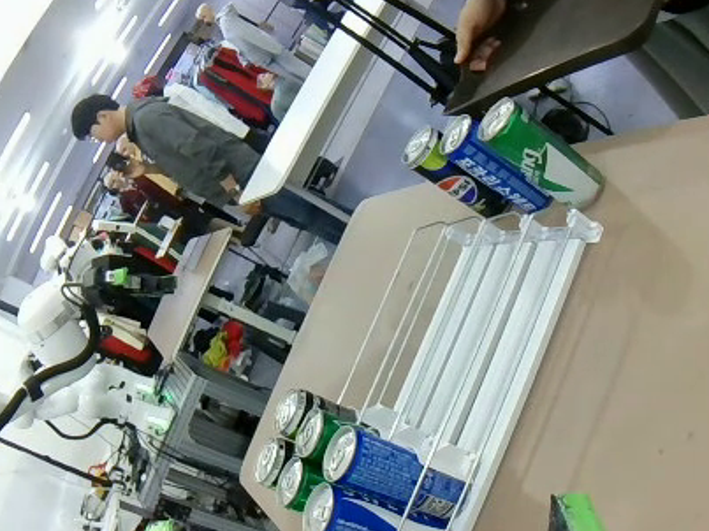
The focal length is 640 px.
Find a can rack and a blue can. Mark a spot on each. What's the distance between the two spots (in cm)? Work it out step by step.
Can rack: pixel (489, 282), depth ≈ 71.2 cm
Blue can: pixel (474, 155), depth ≈ 64.3 cm
Gap in the image plane ≈ 12.8 cm
Depth gap = 71.2 - 64.3 = 6.9 cm
Straight-line distance = √(gap in the image plane² + depth gap²) = √(12.8² + 6.9²) = 14.5 cm
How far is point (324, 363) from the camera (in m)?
1.039
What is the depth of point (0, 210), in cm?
386.5
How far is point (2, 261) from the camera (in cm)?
411.4
